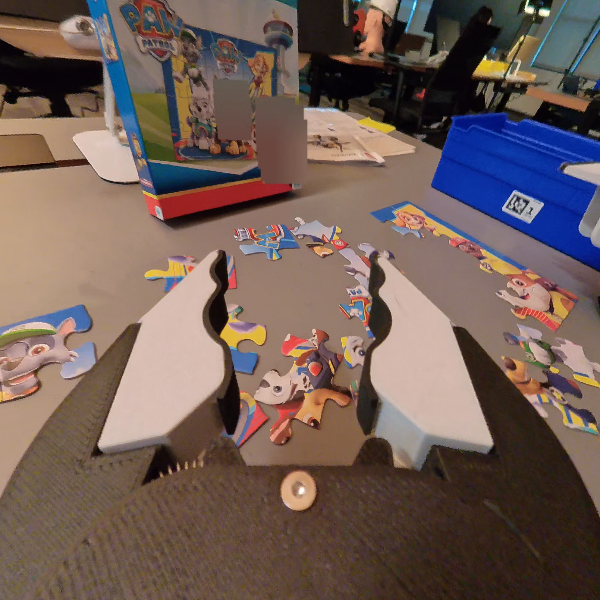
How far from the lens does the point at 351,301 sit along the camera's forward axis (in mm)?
265

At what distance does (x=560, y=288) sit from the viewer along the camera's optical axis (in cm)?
33.2

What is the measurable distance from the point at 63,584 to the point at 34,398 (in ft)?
0.570

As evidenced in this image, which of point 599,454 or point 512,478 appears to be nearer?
point 512,478

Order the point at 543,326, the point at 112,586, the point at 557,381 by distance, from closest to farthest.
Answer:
the point at 112,586, the point at 557,381, the point at 543,326

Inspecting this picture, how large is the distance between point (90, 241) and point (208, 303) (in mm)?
236

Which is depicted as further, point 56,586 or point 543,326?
point 543,326

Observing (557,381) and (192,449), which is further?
(557,381)

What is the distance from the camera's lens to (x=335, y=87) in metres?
2.403

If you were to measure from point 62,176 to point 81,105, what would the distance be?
274.9 centimetres

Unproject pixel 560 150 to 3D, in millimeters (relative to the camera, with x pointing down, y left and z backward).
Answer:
(-252, -435, -484)

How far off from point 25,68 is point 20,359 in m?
1.955

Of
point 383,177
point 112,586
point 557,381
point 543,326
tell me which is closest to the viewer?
point 112,586

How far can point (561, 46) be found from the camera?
4.539m

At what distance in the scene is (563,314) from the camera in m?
0.298

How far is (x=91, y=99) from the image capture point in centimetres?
243.3

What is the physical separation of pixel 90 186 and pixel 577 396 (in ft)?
1.632

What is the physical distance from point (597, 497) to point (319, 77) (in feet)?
9.030

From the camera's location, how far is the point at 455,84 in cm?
205.9

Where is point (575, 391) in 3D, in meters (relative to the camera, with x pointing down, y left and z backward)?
(0.069, -0.213, -0.233)

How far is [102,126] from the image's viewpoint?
0.449 metres

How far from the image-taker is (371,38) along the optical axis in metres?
2.311

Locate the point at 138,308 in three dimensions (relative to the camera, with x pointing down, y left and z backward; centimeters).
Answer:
(0.5, 11.9, -22.4)
